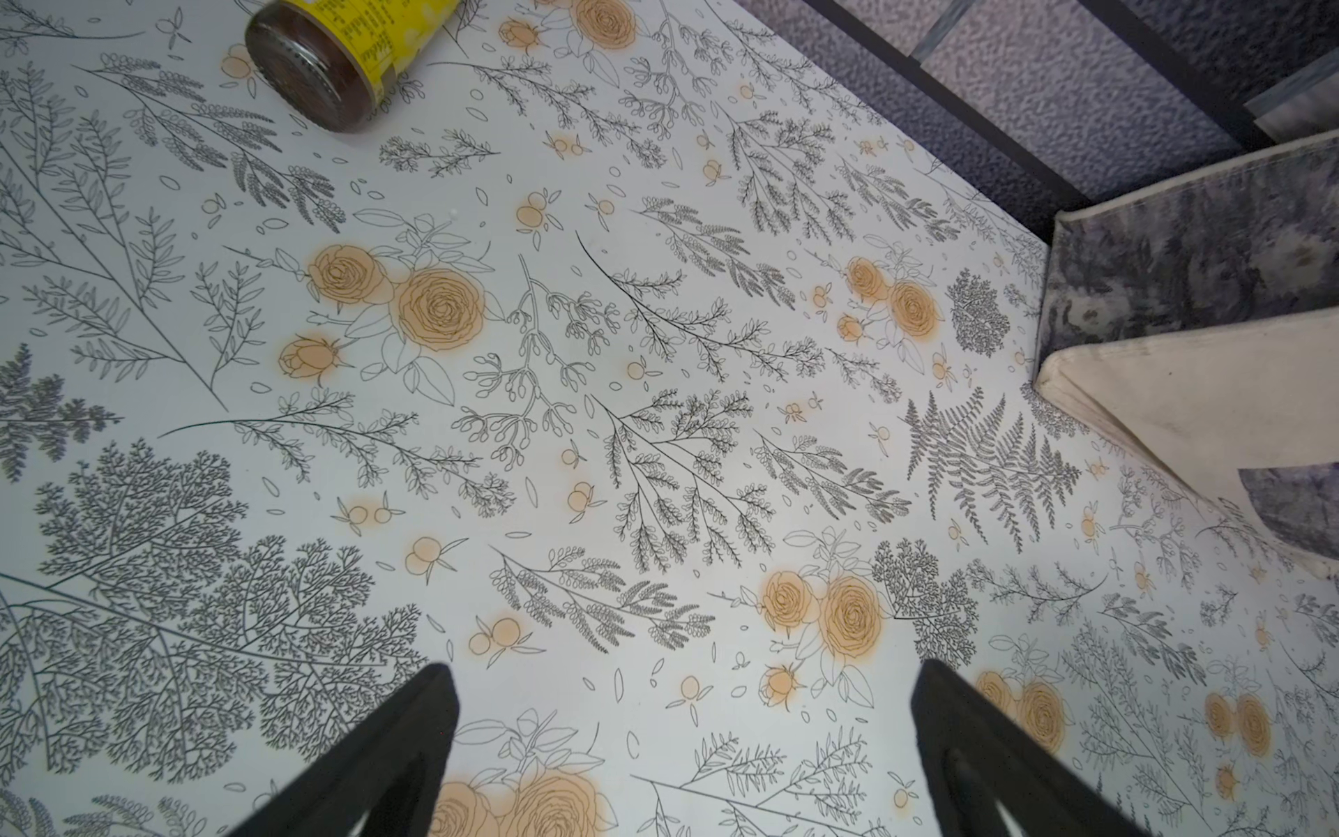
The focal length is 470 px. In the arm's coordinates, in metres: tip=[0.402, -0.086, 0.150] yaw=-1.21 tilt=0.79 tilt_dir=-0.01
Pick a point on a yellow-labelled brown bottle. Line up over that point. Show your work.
Yellow-labelled brown bottle: pixel (332, 50)
Spot straight below the gripper: (577, 605)
Gap right in the image: about -0.115 m
Gap up in the image: about 0.207 m
Image right, in the arm's axes = (cos(yaw), sin(yaw)) = (cos(-1.21), sin(-1.21)) = (0.353, -0.936)
Image up, in the arm's axes = (-sin(yaw), cos(yaw)) = (0.936, 0.353)
Move = gap right * image right + gap up * image up = -0.115 * (0.353, -0.936) + 0.207 * (0.936, 0.353) = (0.153, 0.181) m
Goal = tip + move = (0.402, -0.086) + (0.153, 0.181) = (0.555, 0.095) m
Distance to move = sqrt(0.153^2 + 0.181^2) = 0.237 m
Lined up before the move (within 0.02 m)? 0.237 >= 0.02, so no
